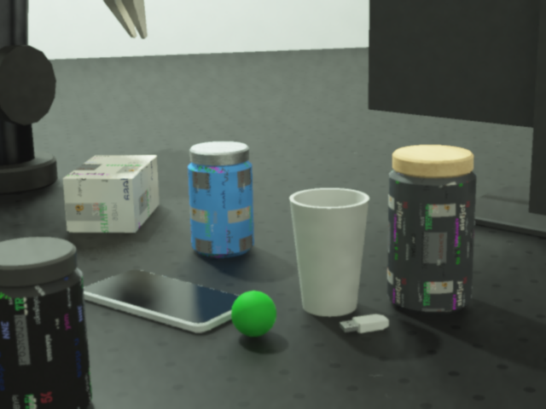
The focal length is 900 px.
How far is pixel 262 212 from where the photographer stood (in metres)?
1.099

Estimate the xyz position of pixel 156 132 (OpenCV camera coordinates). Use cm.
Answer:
(-21.2, -13.2, 164.3)

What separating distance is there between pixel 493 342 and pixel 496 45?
460 millimetres

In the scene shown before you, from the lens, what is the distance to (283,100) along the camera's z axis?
2.009 metres

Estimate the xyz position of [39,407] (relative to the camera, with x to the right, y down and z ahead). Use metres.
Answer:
(-0.150, 0.131, 0.581)

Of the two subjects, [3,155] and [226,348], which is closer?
[226,348]

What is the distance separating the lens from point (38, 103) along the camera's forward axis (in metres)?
1.227

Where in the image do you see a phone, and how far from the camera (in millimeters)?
(164, 300), 794 millimeters

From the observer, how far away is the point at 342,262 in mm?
754

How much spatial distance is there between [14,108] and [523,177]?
70.0cm

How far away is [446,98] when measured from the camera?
1.110 meters

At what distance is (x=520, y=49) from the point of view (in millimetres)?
1031

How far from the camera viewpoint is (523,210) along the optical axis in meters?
1.050

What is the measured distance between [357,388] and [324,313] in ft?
0.455

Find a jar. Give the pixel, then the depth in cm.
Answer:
(221, 198), 91.0 cm

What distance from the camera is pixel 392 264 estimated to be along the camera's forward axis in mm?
774

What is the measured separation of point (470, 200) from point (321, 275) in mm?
141

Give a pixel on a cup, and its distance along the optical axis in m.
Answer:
(329, 247), 0.748 m
